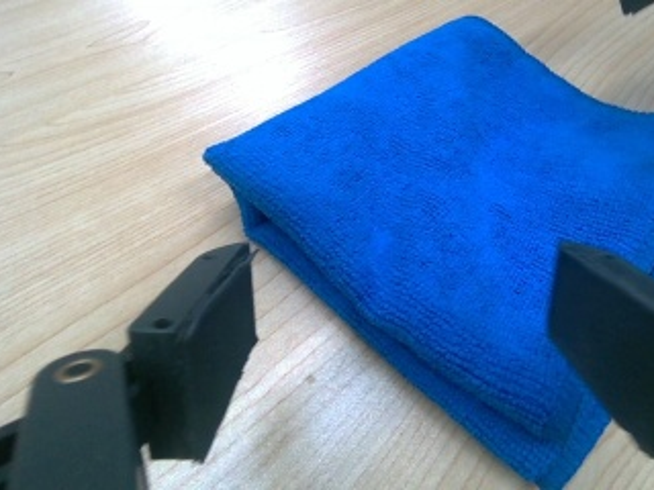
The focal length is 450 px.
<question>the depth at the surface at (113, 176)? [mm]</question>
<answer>It's roughly 187 millimetres from the lens.</answer>
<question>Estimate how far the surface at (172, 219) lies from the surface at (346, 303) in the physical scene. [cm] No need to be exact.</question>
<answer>About 8 centimetres.</answer>
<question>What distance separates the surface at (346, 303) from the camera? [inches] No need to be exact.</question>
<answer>About 6 inches.</answer>
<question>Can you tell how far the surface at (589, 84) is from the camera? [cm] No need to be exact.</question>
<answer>Roughly 22 centimetres from the viewpoint.</answer>
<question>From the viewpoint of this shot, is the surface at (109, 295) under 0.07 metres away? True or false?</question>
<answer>false</answer>
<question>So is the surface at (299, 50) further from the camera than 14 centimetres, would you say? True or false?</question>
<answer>true</answer>
